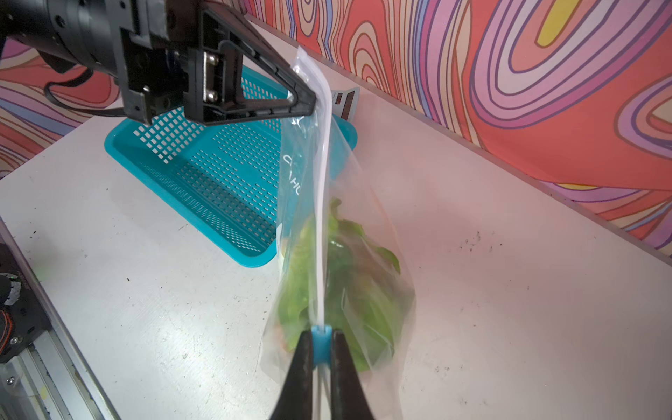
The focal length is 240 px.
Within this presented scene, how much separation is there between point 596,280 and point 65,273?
0.89 metres

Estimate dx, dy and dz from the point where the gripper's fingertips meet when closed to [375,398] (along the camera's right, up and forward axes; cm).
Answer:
(7.4, -19.1, 22.8)

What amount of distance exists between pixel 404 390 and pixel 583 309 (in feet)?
1.01

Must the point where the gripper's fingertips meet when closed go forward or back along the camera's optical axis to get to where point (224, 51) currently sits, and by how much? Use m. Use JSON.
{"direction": "forward", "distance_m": 0.052}

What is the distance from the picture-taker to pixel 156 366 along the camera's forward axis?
0.35m

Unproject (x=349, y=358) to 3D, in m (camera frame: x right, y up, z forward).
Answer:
(0.009, -0.045, 0.076)

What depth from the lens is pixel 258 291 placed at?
38.7 centimetres

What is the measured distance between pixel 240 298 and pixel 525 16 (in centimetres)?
59.0

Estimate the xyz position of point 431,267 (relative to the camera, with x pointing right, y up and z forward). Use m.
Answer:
(0.185, -0.092, 0.397)

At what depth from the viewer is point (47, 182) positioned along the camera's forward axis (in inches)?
18.86

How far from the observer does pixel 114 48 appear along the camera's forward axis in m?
0.12

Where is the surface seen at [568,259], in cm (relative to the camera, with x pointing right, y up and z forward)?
(41.8, -7.9, 39.8)

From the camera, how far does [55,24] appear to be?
5.39 inches

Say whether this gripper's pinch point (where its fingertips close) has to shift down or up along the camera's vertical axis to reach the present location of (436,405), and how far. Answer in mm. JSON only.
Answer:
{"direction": "down", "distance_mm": 202}

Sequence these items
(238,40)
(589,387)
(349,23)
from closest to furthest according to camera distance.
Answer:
(238,40) → (589,387) → (349,23)

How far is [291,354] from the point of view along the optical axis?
11.9 cm

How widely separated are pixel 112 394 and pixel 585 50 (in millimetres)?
811

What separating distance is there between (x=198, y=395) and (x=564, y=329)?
0.55m

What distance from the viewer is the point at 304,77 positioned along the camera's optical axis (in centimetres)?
16.3

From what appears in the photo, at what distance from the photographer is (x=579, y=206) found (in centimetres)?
45.3

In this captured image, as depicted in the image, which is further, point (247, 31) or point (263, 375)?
point (263, 375)

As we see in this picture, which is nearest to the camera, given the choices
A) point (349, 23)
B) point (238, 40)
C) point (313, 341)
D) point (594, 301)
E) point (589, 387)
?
point (313, 341)

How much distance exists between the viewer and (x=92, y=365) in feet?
1.16

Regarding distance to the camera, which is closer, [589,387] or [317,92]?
[317,92]

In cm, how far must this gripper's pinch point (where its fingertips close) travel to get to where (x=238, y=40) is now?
16.4

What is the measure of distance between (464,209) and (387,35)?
370 millimetres

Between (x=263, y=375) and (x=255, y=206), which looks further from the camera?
(x=255, y=206)
